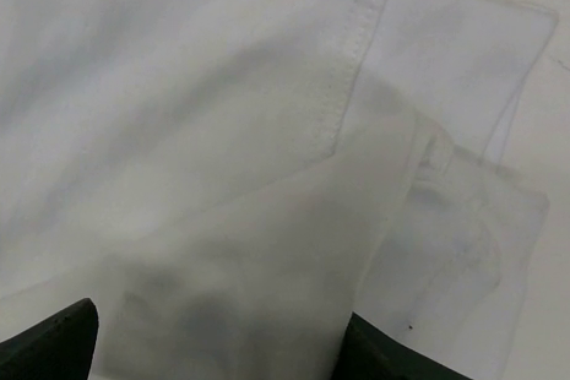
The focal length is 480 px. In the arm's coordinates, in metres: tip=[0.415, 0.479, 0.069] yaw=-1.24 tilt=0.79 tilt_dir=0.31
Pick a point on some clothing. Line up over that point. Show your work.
Clothing: at (193, 166)
Spot straight below the gripper: (209, 306)
Error right in the image ≈ -0.007 m
Error up in the image ≈ 0.048 m
Image right, in the arm's axes = (cos(yaw), sin(yaw)) = (cos(-1.24), sin(-1.24)) = (0.325, -0.946)
Image up, in the arm's axes = (-sin(yaw), cos(yaw)) = (0.946, 0.325)
Move = error right × image right + error up × image up = -0.007 × (0.325, -0.946) + 0.048 × (0.946, 0.325) = (0.043, 0.022) m
Goal = tip + move = (0.415, 0.479) + (0.043, 0.022) = (0.458, 0.501) m
Length of the move = √(0.043² + 0.022²) = 0.048 m
Lined up before moving (within 0.02 m)? 0.048 ≥ 0.02, so no
